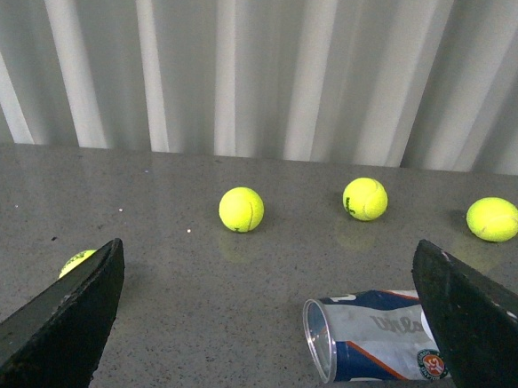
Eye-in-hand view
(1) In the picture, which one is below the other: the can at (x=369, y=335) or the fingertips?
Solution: the can at (x=369, y=335)
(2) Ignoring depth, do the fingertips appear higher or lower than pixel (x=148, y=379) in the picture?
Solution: higher
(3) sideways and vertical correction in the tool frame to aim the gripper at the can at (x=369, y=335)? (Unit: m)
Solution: 0.109 meters right and 0.200 meters down
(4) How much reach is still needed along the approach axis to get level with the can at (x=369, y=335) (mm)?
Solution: 120 millimeters
